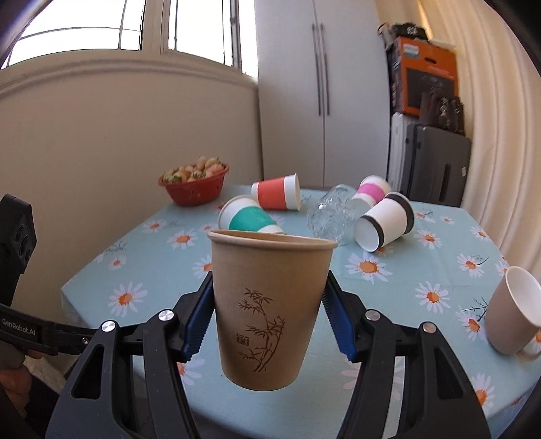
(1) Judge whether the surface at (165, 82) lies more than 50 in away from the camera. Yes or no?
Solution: no
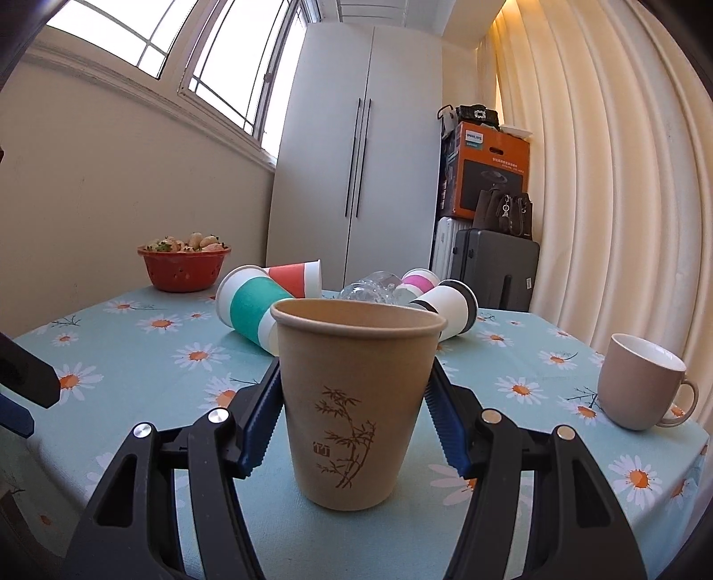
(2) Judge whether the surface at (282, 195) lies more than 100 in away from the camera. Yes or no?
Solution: no
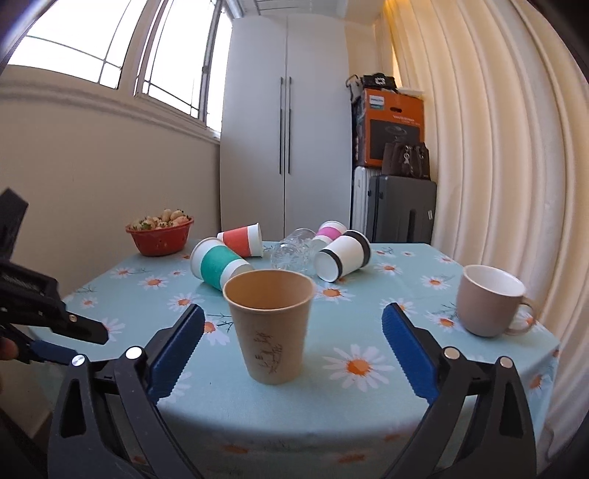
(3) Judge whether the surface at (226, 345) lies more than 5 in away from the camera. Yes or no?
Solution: yes
